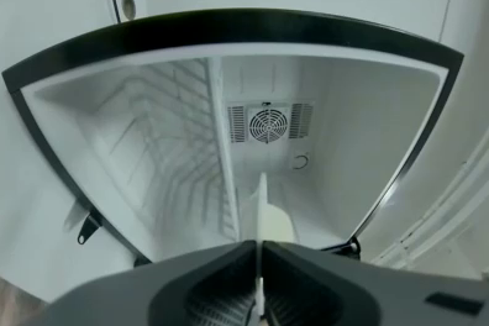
Tell me how wide the fan grille at (268, 125) is.
1: 0.254 m
2: 0.141 m
3: 0.078 m
Answer:
3: 0.078 m
